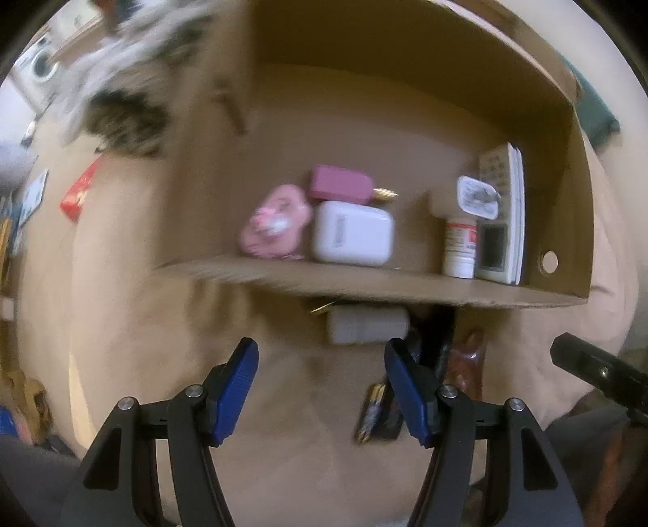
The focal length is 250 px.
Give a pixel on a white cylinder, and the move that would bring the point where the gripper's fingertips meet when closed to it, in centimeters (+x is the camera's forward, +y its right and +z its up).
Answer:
(367,324), offset (1.9, 2.8, 0.5)

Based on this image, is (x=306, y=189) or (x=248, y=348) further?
(x=306, y=189)

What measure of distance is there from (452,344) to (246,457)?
0.174 m

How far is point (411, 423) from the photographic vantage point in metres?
0.070

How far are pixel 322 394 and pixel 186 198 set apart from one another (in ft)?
0.452

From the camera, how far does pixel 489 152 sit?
6.70 inches

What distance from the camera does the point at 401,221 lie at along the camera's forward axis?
18.2cm

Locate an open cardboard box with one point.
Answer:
(567, 134)

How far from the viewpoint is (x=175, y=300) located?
15.0cm

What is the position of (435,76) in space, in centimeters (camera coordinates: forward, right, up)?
(14.7, 9.8, 17.1)

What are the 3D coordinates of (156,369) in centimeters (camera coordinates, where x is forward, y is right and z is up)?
(13.7, -11.5, -6.5)

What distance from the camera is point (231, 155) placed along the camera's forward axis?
0.140 metres

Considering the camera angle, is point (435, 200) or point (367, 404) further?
point (435, 200)

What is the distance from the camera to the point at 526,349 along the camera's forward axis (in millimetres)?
180

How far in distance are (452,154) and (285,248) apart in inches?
6.68

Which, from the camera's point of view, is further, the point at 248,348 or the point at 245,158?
the point at 245,158

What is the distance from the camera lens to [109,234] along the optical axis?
0.153 m

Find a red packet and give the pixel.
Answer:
(79, 195)

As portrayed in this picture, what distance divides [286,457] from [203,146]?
0.190 metres

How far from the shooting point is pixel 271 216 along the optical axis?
0.153 metres
